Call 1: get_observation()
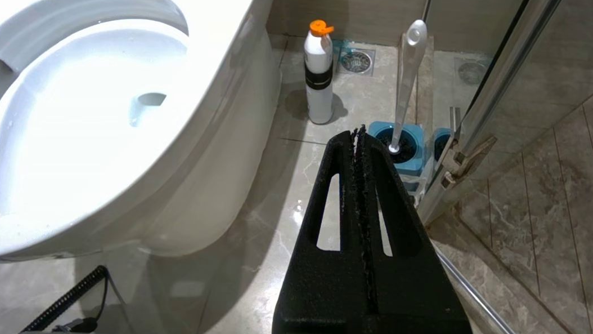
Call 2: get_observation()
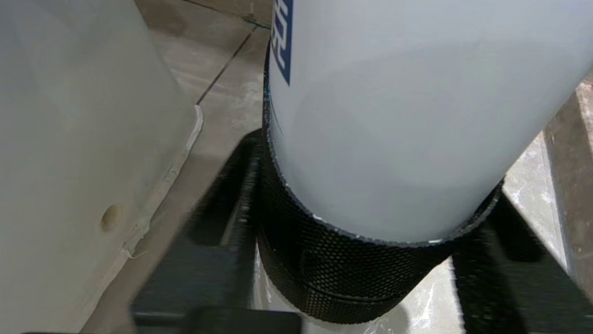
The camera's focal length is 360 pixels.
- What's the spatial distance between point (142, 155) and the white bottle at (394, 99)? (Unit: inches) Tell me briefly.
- I'd say 8.7 inches.
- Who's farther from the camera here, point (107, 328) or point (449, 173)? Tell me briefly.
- Point (107, 328) is the more distant one.
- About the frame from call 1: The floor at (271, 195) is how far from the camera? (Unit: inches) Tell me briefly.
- Approximately 32.0 inches.
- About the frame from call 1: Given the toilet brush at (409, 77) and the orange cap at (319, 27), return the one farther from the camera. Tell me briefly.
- That's the orange cap.
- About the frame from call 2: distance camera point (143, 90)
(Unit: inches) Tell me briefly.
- 8.9 inches.
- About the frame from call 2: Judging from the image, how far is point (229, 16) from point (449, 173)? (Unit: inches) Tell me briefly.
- The distance is about 14.4 inches.
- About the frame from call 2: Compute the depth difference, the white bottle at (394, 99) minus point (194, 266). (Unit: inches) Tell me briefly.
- Looks like -0.9 inches.
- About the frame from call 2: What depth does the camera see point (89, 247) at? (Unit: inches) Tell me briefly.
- Around 8.3 inches.
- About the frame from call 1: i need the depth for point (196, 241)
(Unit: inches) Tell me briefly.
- Its depth is about 28.8 inches.
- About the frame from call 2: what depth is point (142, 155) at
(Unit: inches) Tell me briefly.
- It's 9.5 inches away.
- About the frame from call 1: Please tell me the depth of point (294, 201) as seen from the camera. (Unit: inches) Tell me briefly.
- I'd estimate 31.5 inches.
